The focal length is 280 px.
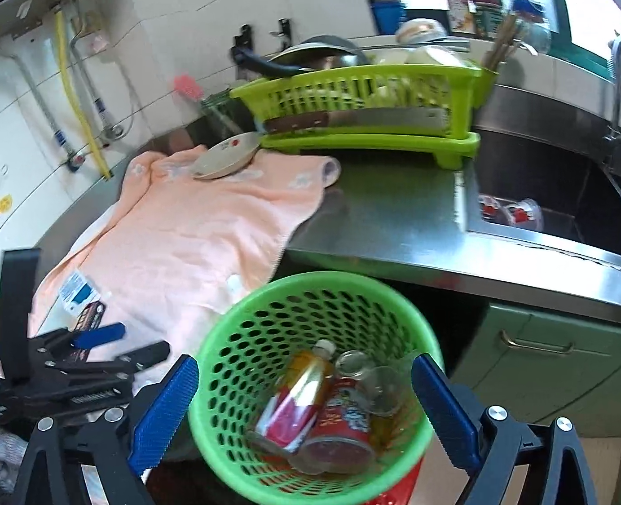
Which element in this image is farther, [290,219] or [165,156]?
[165,156]

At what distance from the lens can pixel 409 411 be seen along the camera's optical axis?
0.844ft

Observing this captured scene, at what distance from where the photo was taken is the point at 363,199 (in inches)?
15.42

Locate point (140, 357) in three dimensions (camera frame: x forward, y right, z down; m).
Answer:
(0.163, -0.124, 0.074)

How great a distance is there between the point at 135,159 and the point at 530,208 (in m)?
0.99

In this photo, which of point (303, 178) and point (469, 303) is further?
point (303, 178)

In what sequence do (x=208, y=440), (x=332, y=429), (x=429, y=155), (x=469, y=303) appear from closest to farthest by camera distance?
(x=208, y=440)
(x=332, y=429)
(x=469, y=303)
(x=429, y=155)

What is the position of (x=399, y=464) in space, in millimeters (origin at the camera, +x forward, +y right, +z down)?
(169, 76, 172)

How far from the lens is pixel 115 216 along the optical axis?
560 millimetres

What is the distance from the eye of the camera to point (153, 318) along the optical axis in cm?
30.2

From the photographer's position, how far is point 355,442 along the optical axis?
9.52 inches

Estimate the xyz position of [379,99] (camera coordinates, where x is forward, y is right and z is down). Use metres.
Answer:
(0.374, 0.107, -0.241)

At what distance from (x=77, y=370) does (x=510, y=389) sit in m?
0.62

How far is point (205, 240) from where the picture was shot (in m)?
0.39

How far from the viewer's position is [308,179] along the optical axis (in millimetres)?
423

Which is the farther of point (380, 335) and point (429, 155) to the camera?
point (429, 155)

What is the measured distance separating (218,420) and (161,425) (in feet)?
0.78

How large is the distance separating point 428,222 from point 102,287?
537 mm

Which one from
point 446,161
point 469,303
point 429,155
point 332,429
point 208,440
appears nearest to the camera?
point 208,440

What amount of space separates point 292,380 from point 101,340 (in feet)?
0.77

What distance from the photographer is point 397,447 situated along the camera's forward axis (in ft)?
0.71

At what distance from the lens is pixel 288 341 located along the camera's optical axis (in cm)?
39.8

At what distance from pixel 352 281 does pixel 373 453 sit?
206 millimetres
